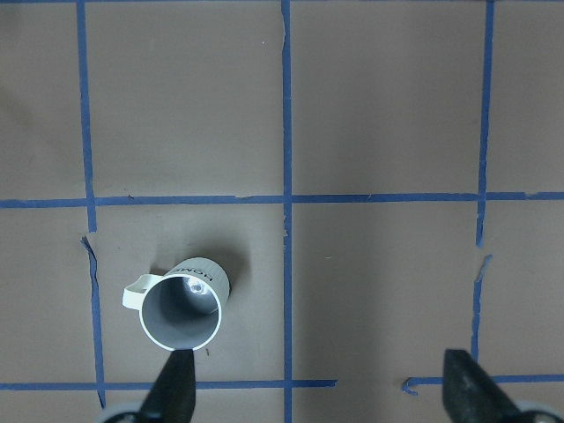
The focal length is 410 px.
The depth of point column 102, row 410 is 52.6 cm.
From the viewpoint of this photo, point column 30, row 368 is 51.9 cm away.
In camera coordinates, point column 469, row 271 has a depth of 51.3 cm.
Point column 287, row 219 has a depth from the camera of 50.4 cm.
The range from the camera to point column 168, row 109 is 48.8 cm.
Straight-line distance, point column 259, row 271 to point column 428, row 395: 27.2 cm.
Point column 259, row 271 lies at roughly 51.0 cm from the camera.
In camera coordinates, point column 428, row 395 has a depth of 52.8 cm.
